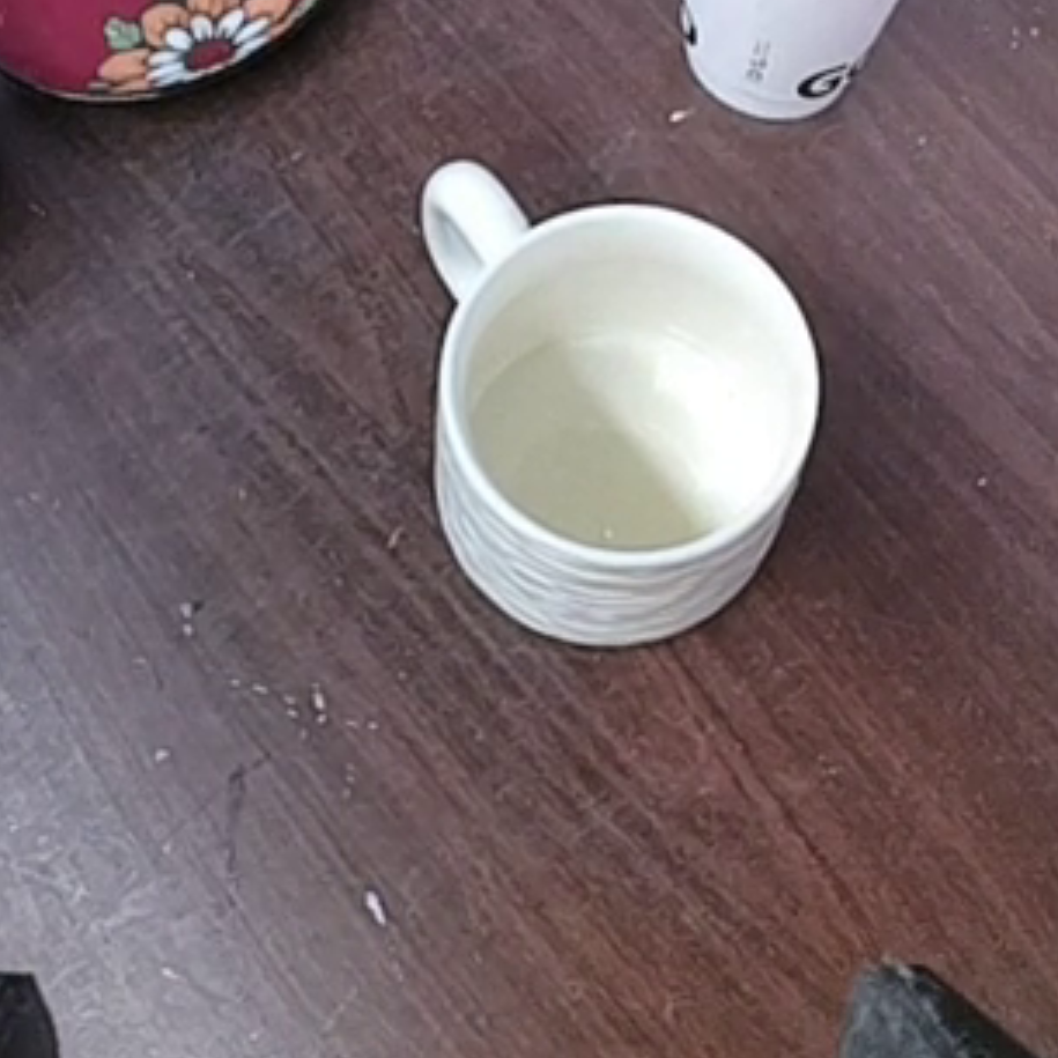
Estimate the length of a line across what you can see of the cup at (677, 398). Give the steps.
Physical size ≈ 8.8 cm
Endpoints: (439, 409), (816, 393)
Size in the image = √((816 - 439)² + (409 - 393)²) = 377 px
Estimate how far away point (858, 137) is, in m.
0.384
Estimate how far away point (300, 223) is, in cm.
38.7
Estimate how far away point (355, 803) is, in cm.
32.3
